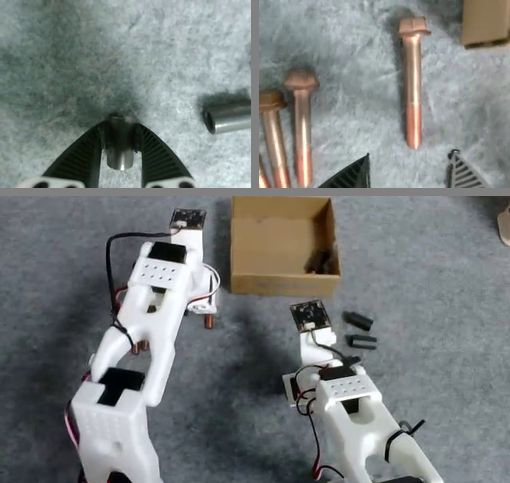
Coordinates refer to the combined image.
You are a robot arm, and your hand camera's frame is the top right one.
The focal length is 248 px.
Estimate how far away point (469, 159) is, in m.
0.16
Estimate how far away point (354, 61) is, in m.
0.14
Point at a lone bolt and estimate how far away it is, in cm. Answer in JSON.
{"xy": [411, 84], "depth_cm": 14.2}
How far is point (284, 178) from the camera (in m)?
0.16
